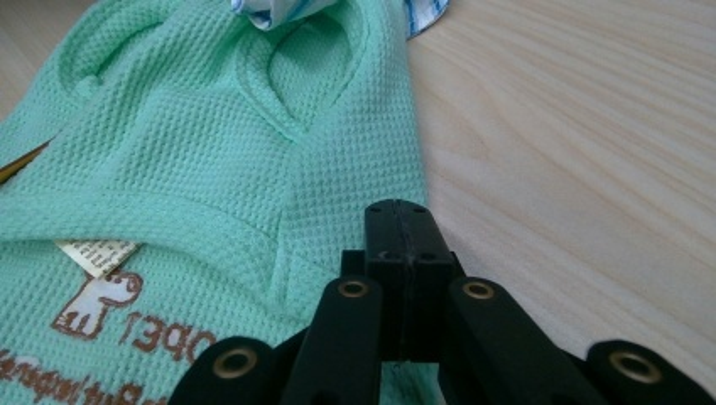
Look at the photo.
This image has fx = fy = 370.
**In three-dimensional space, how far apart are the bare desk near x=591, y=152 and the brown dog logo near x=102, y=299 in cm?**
15.9cm

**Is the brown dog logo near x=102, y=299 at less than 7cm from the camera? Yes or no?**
no

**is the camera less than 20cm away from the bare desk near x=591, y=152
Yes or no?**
yes

